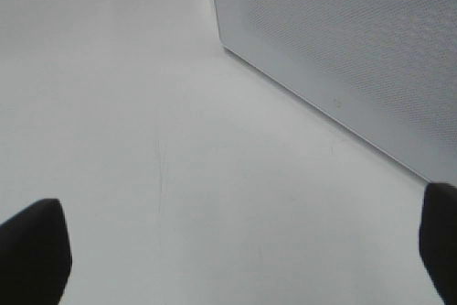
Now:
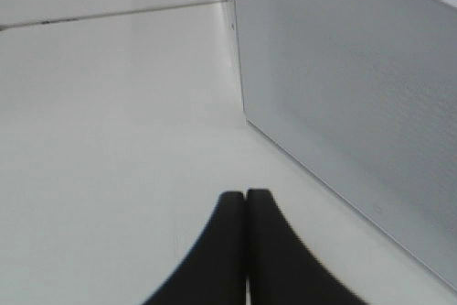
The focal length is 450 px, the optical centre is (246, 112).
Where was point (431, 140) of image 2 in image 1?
[370, 11]
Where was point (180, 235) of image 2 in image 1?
[161, 144]
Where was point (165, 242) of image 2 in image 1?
[147, 150]
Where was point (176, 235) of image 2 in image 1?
[157, 145]
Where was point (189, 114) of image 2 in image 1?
[170, 48]
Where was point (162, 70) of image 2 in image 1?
[145, 13]
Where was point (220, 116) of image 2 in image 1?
[199, 49]
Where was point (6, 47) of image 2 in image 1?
[0, 1]
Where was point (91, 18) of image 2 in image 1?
out of view
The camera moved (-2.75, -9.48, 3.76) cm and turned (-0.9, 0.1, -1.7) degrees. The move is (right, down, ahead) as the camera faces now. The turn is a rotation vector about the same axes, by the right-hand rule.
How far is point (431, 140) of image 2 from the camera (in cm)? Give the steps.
In image 1: (370, 11)
Lens distortion: small
With the camera's turn undone = (370, 11) rotated by (0.9, -0.1, 1.7) degrees = (373, 7)
Disparity in y = 7 - 140 = -133 px
Pixels from centre = 7 - 112 = -105 px
Depth = (focal length * move down - pixels from centre * move ahead) / disparity = (450 * (-9.48) - (-105) * 3.76) / (-133) = (-4266 - (-394.8)) / (-133) = -3871.2 / (-133) = 29.1 cm
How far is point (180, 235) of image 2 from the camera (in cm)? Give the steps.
In image 1: (161, 144)
Lens distortion: small
With the camera's turn undone = (161, 144) rotated by (0.9, -0.1, 1.7) degrees = (159, 134)
Disparity in y = 134 - 235 = -101 px
Pixels from centre = 134 - 112 = 22 px
Depth = (focal length * move down - pixels from centre * move ahead) / disparity = (450 * (-9.48) - 22 * 3.76) / (-101) = (-4266 - 82.72) / (-101) = -4348.72 / (-101) = 43.1 cm
